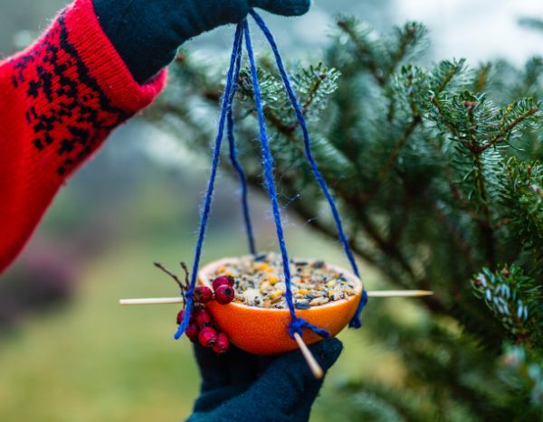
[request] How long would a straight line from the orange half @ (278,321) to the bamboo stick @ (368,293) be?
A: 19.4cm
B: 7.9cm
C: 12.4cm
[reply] B: 7.9cm
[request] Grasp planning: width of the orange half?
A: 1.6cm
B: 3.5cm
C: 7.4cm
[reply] C: 7.4cm
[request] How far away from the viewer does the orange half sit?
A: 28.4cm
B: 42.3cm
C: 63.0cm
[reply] B: 42.3cm
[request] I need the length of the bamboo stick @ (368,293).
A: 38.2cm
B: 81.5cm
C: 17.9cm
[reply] C: 17.9cm
